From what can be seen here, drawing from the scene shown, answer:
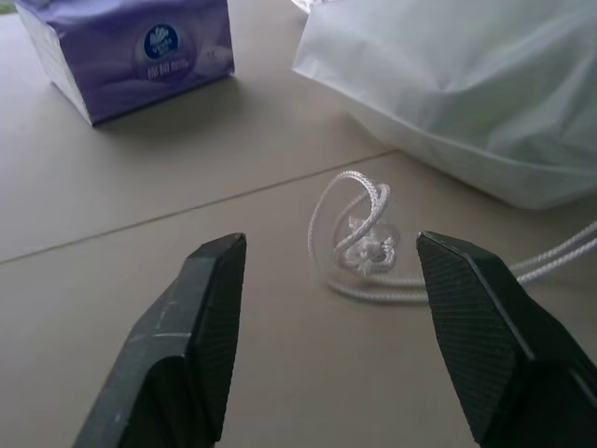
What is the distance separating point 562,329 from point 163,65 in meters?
0.31

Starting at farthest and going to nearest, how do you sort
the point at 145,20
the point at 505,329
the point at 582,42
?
the point at 145,20
the point at 582,42
the point at 505,329

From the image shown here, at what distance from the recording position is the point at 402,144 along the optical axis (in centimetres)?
23.8

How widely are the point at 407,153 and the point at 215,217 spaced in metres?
0.14

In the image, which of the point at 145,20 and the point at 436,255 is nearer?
the point at 436,255

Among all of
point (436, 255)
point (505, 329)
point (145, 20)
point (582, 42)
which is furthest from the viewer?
point (145, 20)

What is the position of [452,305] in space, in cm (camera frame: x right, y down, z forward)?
(3.4, 1.7, 8.2)

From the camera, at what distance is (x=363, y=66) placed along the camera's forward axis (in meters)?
0.23

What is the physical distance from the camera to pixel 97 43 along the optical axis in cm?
24.8

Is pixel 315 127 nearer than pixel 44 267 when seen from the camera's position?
No

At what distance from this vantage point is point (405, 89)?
20.7cm

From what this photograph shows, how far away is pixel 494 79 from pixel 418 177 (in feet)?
0.24

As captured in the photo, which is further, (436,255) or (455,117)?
(455,117)

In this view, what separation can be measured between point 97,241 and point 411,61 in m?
0.20

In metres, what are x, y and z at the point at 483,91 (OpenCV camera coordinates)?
(0.093, -0.068, 0.184)

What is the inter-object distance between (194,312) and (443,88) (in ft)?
0.59

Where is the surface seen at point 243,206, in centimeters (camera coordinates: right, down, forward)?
(-3.3, -1.2, 22.2)

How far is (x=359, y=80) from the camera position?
236 mm

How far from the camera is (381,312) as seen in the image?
6.48 inches

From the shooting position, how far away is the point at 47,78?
332 millimetres

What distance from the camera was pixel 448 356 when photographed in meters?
0.09

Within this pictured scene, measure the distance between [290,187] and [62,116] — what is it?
20.6 cm

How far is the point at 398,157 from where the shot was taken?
0.26 meters
